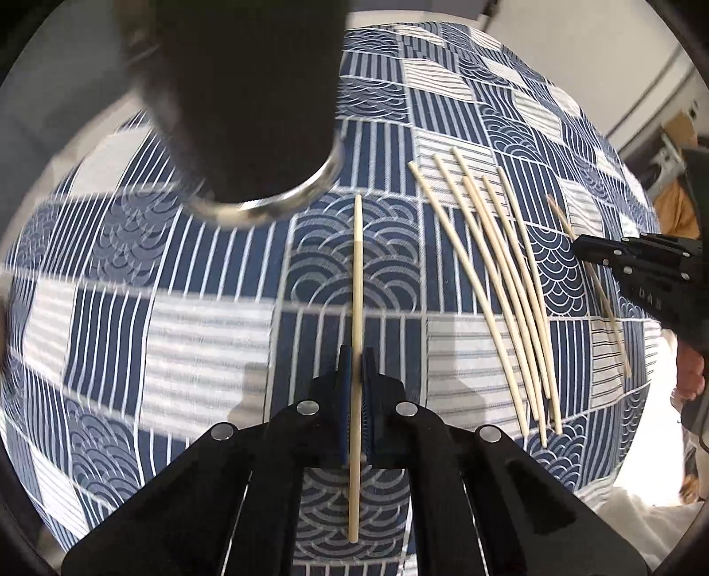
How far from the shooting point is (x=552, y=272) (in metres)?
0.166

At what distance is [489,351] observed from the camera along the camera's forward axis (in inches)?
5.55

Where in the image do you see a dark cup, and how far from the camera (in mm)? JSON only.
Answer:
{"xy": [248, 102], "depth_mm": 78}

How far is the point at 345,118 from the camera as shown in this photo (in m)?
0.180

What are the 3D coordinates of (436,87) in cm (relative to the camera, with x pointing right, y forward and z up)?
(8.6, 21.7, 21.1)

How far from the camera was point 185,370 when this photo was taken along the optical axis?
0.116 m

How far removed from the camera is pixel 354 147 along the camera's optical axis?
0.172 m

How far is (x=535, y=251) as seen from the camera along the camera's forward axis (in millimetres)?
168

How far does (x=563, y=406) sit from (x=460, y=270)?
127 millimetres

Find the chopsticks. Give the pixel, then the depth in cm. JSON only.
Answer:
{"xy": [510, 284], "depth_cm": 15.3}

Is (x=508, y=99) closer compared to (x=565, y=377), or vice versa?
(x=565, y=377)

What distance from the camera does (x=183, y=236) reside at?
137 mm

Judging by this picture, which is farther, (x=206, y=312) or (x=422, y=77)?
(x=422, y=77)

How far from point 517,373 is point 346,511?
126 mm

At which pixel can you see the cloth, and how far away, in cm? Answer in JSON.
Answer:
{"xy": [213, 337], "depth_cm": 12.3}

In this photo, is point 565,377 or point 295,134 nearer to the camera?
point 295,134

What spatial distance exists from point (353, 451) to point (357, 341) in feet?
0.178

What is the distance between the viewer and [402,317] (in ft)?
0.459

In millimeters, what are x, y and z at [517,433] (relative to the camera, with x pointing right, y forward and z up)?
(101, 128, -89)

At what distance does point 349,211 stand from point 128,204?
0.522 feet
